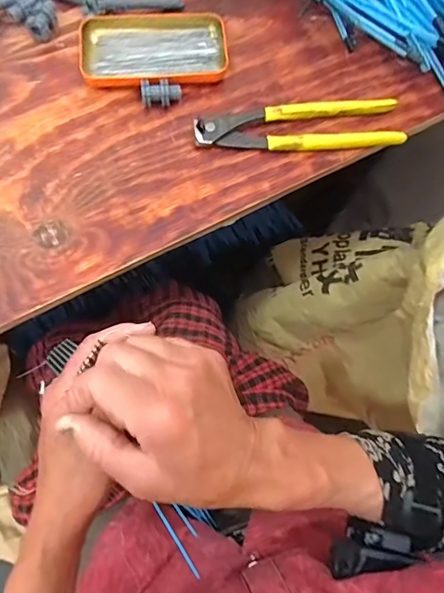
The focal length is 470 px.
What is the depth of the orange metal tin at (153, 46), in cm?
46.7
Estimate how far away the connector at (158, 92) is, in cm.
45.2
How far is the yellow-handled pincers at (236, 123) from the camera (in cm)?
44.7
